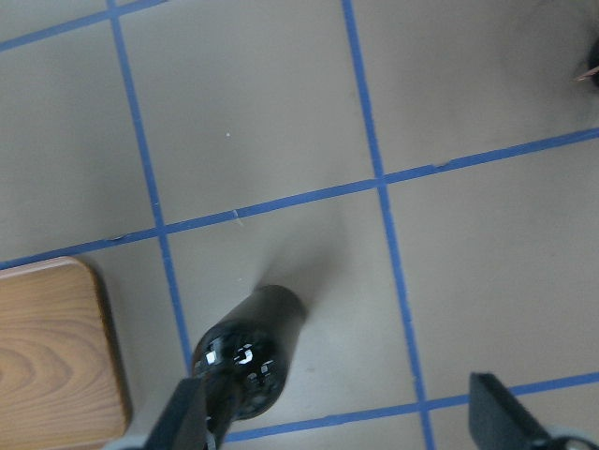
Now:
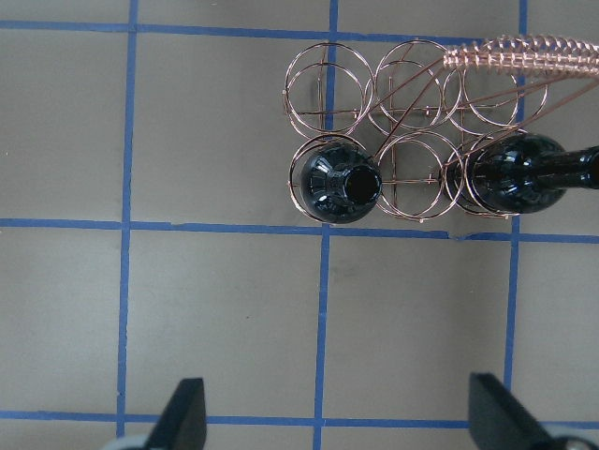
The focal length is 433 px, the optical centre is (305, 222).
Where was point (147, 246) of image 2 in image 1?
[411, 197]
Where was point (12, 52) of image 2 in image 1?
[208, 18]
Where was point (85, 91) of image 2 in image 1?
[299, 37]
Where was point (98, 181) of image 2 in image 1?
[337, 137]
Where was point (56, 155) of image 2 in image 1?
[283, 120]
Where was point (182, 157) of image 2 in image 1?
[430, 83]
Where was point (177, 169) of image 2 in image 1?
[426, 98]
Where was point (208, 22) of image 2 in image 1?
out of view
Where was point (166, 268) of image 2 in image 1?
[439, 220]
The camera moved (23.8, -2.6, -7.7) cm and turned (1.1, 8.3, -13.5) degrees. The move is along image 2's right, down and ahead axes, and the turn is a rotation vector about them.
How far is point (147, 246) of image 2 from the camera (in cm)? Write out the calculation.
In image 1: (411, 197)
Lens distortion: small
Without the rotation = (411, 197) rotated by (-1.1, -8.3, 13.5) degrees = (349, 223)
Shift in x = 349 - 147 = 202 px
Pixels from centre = 349 - 305 = 44 px
Depth = (focal length * move right - pixels from centre * move ahead) / shift = (433 * 23.8 - 44 * (-7.7)) / 202 = (10305.4 - (-338.8)) / 202 = 10644.2 / 202 = 52.7 cm
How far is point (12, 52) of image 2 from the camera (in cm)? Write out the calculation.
In image 1: (208, 18)
Lens distortion: small
Without the rotation = (208, 18) rotated by (-1.1, -8.3, 13.5) degrees = (193, -4)
Shift in x = 193 - 12 = 181 px
Pixels from centre = 193 - 305 = -112 px
Depth = (focal length * move right - pixels from centre * move ahead) / shift = (433 * 23.8 - (-112) * (-7.7)) / 181 = (10305.4 - 862.4) / 181 = 9443 / 181 = 52.2 cm
